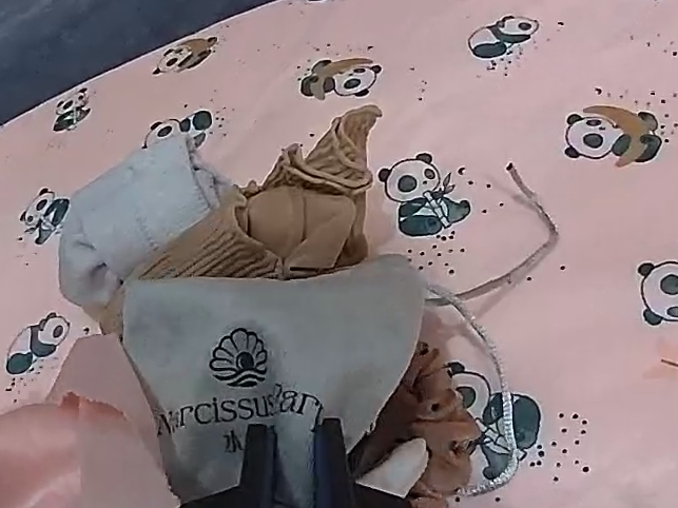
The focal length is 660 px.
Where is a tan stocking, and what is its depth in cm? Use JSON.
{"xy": [302, 215], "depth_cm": 17.6}
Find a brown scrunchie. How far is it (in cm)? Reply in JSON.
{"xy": [433, 415], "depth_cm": 15.5}
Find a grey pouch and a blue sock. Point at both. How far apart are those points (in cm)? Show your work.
Grey pouch: pixel (281, 363), depth: about 12.8 cm
Blue sock: pixel (133, 215), depth: about 20.5 cm
Difference in the image plane: about 6.2 cm
Depth difference = 20.5 - 12.8 = 7.7 cm
Distance = sqrt(difference in the image plane^2 + depth difference^2) = sqrt(6.2^2 + 7.7^2) = 9.9 cm
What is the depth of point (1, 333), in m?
0.257
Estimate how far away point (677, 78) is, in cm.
20.2
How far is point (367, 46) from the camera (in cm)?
26.9
